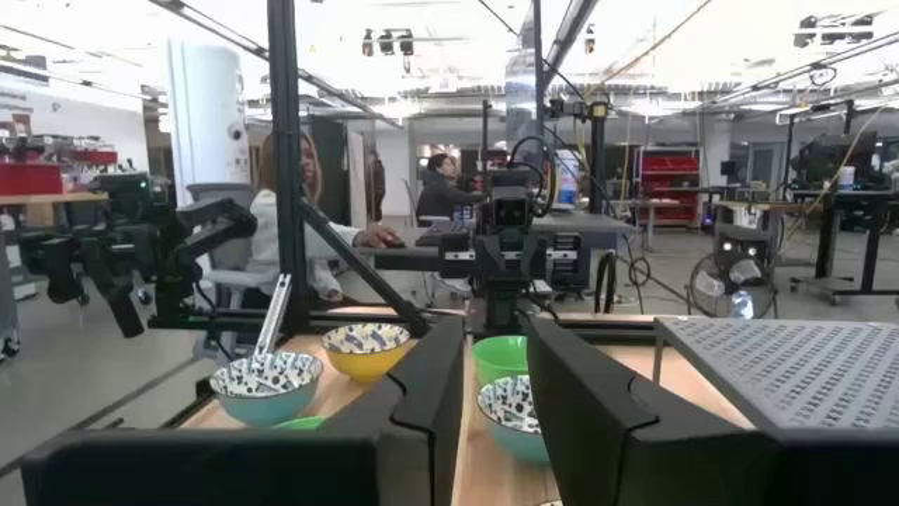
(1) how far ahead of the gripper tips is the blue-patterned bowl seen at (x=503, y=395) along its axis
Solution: 12.2 inches
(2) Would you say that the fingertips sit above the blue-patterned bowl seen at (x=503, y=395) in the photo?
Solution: yes
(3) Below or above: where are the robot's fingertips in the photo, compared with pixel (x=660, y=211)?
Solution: below
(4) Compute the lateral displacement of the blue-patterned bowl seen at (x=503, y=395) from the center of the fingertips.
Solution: 1.7 inches right
